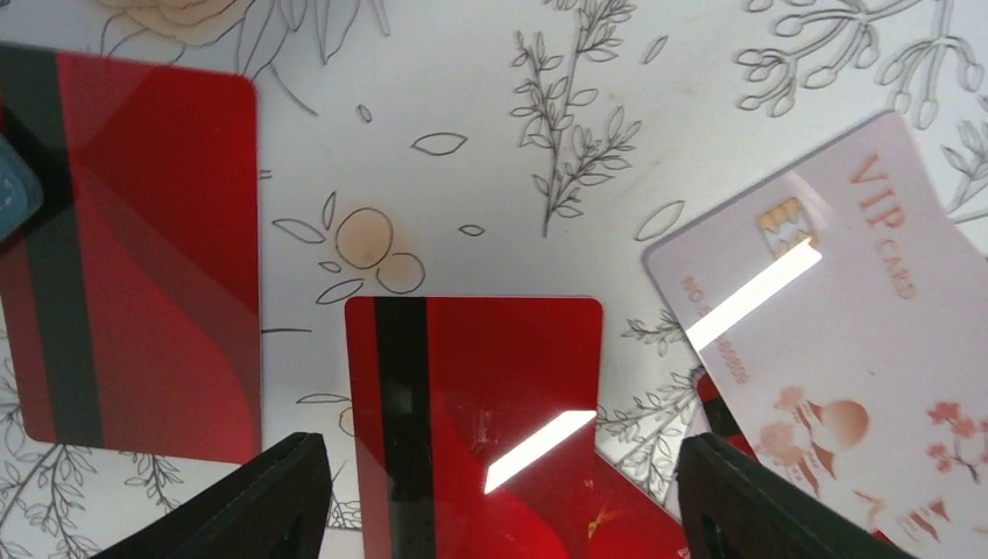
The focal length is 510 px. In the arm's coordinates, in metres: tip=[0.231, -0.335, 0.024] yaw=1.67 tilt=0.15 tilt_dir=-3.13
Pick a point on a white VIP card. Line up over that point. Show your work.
White VIP card: pixel (821, 282)
Spot straight below the gripper: (504, 410)
Error right in the picture ≈ 0.065 m
Error up in the picture ≈ 0.030 m
Picture right, in the arm's axes = (cos(yaw), sin(yaw)) = (cos(1.67), sin(1.67)) = (-0.099, 0.995)
Picture up, in the arm's axes = (-sin(yaw), cos(yaw)) = (-0.995, -0.099)
Move = error right × picture right + error up × picture up = 0.065 × (-0.099, 0.995) + 0.030 × (-0.995, -0.099) = (-0.036, 0.062) m
Target = tip + move = (0.231, -0.335) + (-0.036, 0.062) = (0.195, -0.273) m
Distance to move = √((-0.036)² + 0.062²) = 0.072 m
Lined up already (within 0.02 m)? 0.072 ≥ 0.02, so no
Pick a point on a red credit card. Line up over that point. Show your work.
Red credit card: pixel (132, 291)
Spot straight below the gripper: (504, 410)
Error right in the picture ≈ -0.078 m
Error up in the picture ≈ 0.029 m
Picture right, in the arm's axes = (cos(yaw), sin(yaw)) = (cos(1.67), sin(1.67)) = (-0.099, 0.995)
Picture up, in the arm's axes = (-sin(yaw), cos(yaw)) = (-0.995, -0.099)
Move = error right × picture right + error up × picture up = -0.078 × (-0.099, 0.995) + 0.029 × (-0.995, -0.099) = (-0.021, -0.080) m
Target = tip + move = (0.231, -0.335) + (-0.021, -0.080) = (0.210, -0.415) m
Distance to move = √((-0.021)² + (-0.080)²) = 0.083 m
Lined up already (within 0.02 m)? 0.083 ≥ 0.02, so no
